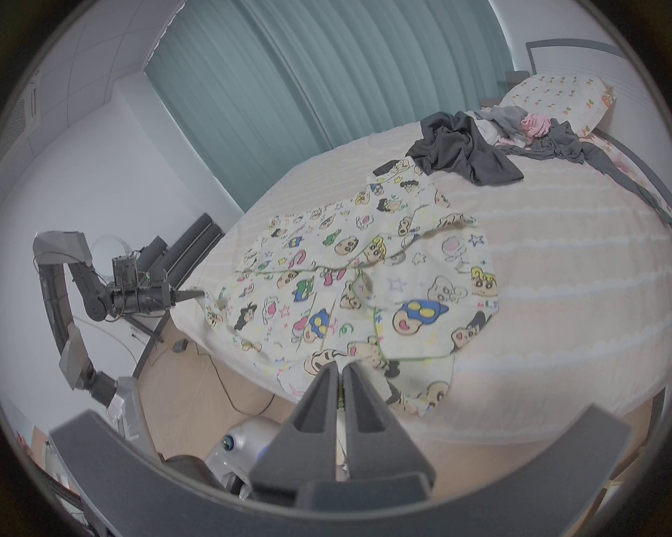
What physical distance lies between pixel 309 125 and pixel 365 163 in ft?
3.808

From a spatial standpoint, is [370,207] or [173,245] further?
[173,245]

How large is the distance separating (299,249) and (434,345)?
13.16 inches

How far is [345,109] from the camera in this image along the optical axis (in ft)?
3.847

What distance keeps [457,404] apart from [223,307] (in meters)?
0.476

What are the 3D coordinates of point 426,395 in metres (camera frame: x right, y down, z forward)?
(0.087, 0.120, 0.140)

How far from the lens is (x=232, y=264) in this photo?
22.21 inches

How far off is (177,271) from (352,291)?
7.539 ft

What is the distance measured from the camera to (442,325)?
0.160 m

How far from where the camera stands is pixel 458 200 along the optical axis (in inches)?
11.35

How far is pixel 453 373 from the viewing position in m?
0.142

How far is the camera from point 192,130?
1506mm

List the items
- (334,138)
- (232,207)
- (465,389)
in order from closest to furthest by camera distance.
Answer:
(465,389) → (334,138) → (232,207)

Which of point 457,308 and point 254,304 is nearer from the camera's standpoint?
point 457,308

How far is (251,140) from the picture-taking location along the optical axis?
5.163 feet

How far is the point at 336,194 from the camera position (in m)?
0.550

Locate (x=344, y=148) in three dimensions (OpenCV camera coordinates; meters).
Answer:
(0.060, -0.821, 1.093)

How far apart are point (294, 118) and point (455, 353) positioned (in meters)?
1.921

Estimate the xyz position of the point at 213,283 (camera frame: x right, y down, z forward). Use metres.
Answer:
(-0.414, 0.048, 0.544)

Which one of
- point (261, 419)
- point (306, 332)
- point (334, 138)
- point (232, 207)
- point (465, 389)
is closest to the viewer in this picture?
point (465, 389)

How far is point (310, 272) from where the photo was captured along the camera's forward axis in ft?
1.097

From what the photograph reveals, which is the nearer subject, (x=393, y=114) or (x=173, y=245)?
(x=393, y=114)

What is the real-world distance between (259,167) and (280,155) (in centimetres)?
35.9
